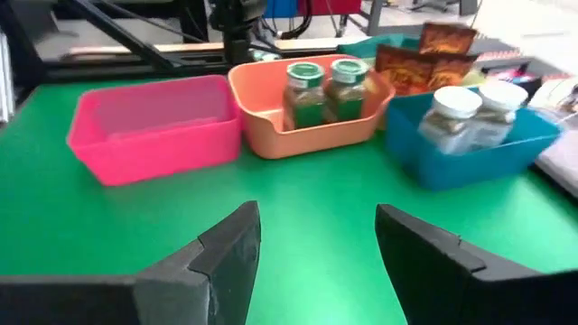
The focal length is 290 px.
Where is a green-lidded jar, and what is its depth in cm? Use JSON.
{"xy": [303, 96], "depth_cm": 34.8}
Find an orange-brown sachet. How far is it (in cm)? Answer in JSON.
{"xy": [446, 37], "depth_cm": 46.2}
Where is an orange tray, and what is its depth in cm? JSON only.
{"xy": [257, 79], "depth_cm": 43.8}
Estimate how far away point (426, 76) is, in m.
0.39
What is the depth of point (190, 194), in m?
0.34
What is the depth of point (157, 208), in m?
0.33
